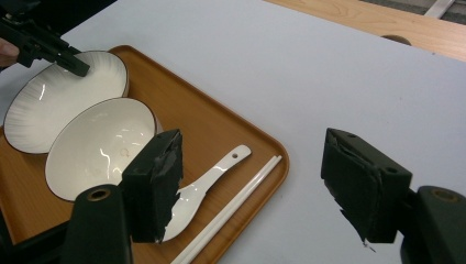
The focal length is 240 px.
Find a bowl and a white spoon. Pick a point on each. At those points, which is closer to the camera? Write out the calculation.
Bowl: pixel (106, 135), depth ≈ 26.7 cm
White spoon: pixel (184, 210), depth ≈ 23.5 cm
Compare the depths: 23.5 < 26.7
Answer: white spoon
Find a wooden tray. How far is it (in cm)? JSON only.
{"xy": [215, 130], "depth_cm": 29.2}
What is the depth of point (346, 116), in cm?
27.3
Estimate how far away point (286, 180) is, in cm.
24.5
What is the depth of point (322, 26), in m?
0.36
